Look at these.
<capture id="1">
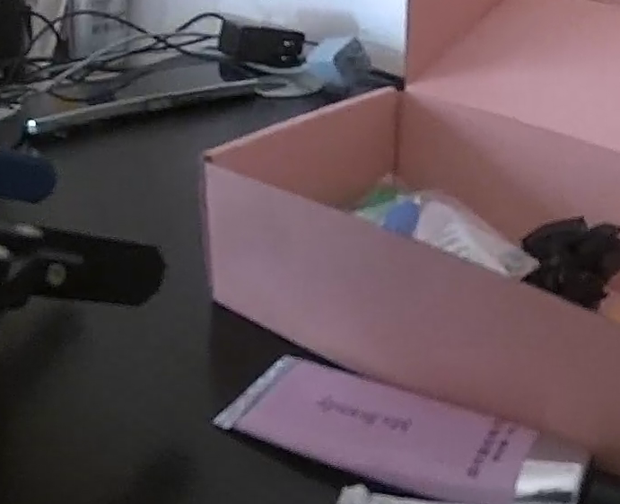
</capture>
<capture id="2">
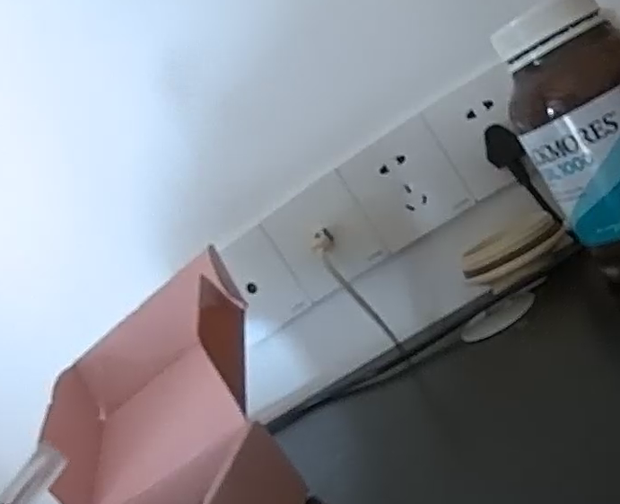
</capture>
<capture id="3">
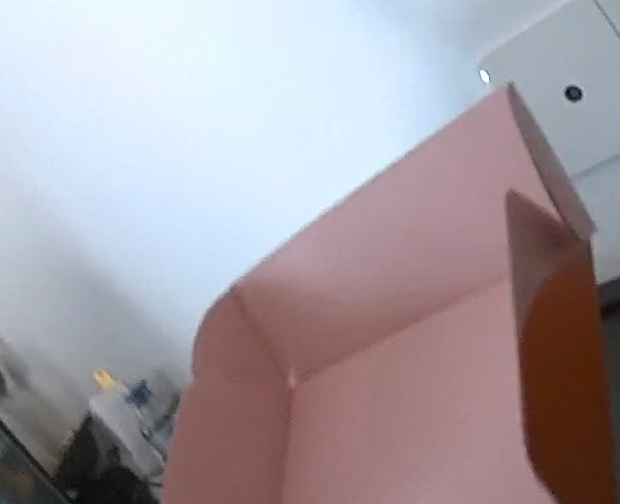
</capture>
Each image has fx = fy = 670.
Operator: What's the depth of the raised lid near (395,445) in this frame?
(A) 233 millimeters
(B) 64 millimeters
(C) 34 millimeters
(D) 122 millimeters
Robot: A
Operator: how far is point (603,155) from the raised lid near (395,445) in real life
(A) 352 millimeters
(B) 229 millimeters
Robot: B
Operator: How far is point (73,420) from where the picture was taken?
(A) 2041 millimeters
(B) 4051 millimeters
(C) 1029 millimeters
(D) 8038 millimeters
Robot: C
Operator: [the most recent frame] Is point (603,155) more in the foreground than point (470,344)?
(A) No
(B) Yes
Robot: A
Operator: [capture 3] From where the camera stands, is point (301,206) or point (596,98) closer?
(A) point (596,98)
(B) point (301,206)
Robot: A
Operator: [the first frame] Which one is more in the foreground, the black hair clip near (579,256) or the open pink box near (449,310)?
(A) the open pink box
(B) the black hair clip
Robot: A
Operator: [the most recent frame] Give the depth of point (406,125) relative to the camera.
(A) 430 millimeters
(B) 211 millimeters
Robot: A
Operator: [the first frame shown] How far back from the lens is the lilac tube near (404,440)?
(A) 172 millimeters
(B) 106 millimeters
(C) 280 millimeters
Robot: A
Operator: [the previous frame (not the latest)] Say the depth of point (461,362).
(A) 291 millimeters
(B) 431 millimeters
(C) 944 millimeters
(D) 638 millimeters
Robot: B
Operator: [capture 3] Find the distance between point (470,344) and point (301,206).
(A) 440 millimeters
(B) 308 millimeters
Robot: B
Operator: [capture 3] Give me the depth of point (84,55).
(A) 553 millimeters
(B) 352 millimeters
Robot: A
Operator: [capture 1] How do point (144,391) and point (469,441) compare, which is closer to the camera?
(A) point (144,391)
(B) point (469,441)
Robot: B
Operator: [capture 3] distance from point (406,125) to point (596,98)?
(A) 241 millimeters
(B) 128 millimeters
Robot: B
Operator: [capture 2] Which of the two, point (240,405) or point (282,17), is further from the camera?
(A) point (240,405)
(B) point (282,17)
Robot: B
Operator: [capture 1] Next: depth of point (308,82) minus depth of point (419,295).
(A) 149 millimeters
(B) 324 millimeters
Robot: B
